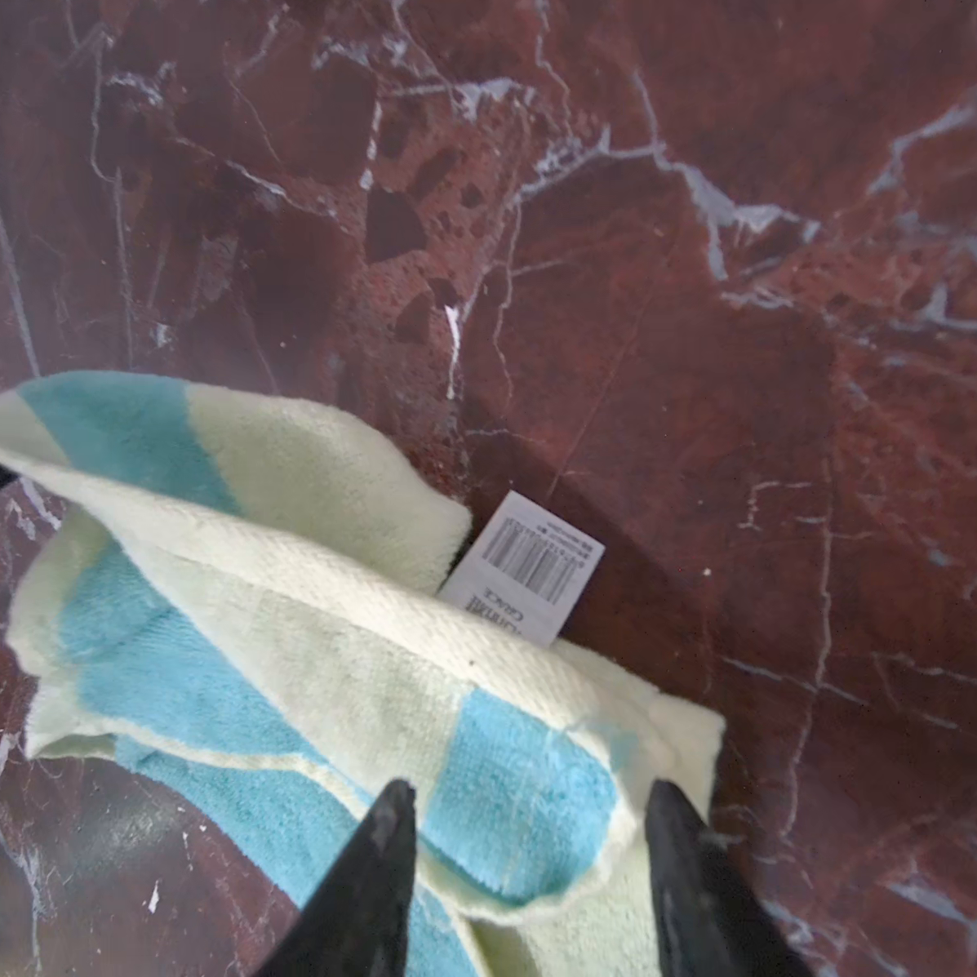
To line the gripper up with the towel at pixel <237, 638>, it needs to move 67 mm to the left.
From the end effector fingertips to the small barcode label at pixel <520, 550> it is 63 mm.
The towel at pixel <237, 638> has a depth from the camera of 133 mm.
